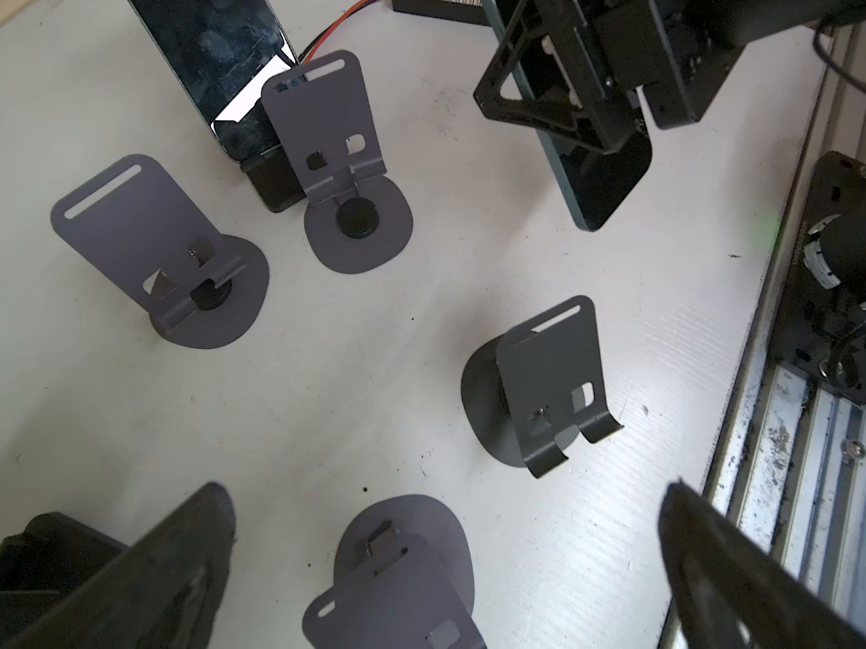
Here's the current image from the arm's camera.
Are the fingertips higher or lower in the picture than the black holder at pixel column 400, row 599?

higher

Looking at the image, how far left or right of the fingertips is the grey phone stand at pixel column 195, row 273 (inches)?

6.1 left

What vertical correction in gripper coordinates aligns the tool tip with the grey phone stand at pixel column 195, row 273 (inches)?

1.5 down

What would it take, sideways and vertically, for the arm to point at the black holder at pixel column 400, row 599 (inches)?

0.8 left, 4.6 down

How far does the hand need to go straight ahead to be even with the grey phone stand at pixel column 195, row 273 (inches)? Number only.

6.7

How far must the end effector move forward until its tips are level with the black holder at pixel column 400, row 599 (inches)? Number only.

1.6

